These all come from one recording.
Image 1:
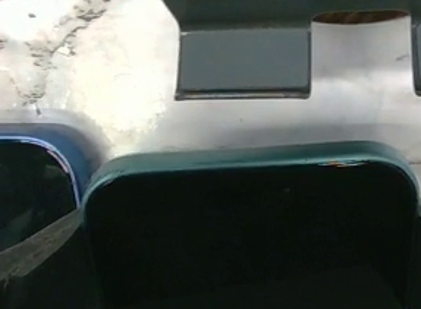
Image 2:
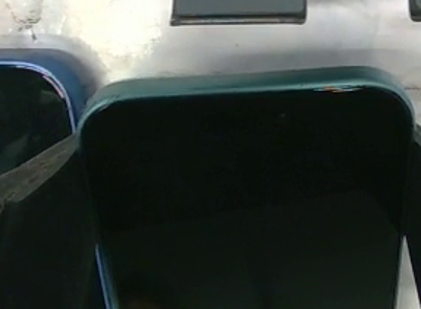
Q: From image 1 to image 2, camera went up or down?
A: Down.
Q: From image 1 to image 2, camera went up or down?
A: Down.
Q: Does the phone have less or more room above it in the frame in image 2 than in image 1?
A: Less.
